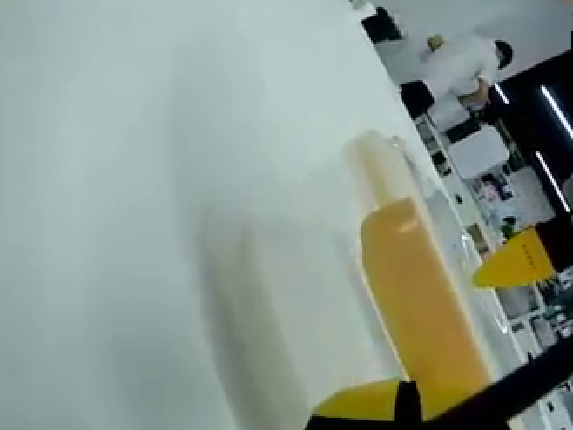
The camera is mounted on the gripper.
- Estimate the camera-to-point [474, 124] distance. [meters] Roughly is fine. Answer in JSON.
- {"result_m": 2.7}
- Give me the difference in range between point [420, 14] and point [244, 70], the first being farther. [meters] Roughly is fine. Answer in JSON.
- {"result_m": 2.5}
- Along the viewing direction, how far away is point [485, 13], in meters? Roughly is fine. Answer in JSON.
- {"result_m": 2.4}
